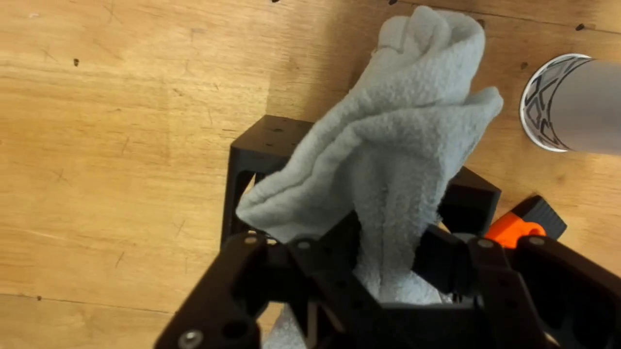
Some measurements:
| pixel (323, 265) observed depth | 11 centimeters |
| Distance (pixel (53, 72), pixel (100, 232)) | 14 centimeters |
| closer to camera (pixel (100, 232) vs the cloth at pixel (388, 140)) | The cloth at pixel (388, 140) |
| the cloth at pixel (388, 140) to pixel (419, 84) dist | 2 centimeters |
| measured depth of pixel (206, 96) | 29 centimeters |
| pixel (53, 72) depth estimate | 29 centimeters |
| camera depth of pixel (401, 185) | 14 centimeters |
